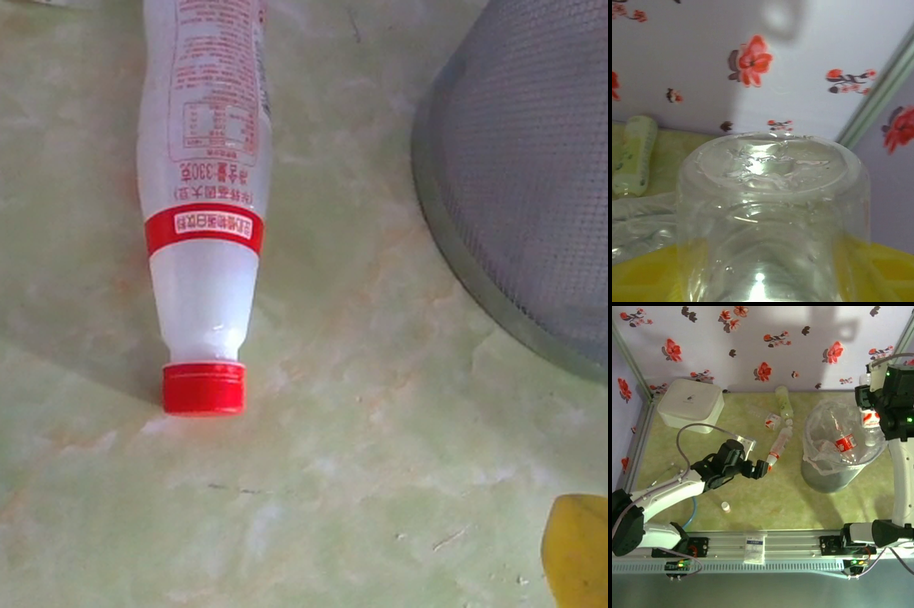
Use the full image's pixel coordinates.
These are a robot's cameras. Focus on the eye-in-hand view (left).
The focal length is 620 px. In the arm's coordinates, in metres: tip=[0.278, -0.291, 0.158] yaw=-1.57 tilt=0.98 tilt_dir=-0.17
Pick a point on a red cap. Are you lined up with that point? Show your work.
Red cap: at (202, 388)
Where the gripper would land if lowered straight down: (139, 542)
Error right in the picture ~ 0.016 m
Error up in the picture ~ 0.051 m
Picture right, in the arm's axes = (cos(yaw), sin(yaw)) = (cos(-1.57), sin(-1.57)) = (0.001, -1.000)
Picture up, in the arm's axes = (-sin(yaw), cos(yaw)) = (1.000, 0.001)
Move = error right * picture right + error up * picture up = 0.016 * (0.001, -1.000) + 0.051 * (1.000, 0.001) = (0.051, -0.016) m
Goal = tip + move = (0.278, -0.291) + (0.051, -0.016) = (0.329, -0.307) m
Length of the move = sqrt(0.051**2 + (-0.016)**2) = 0.053 m
Lined up (within 0.02 m)? 0.053 >= 0.02, so no
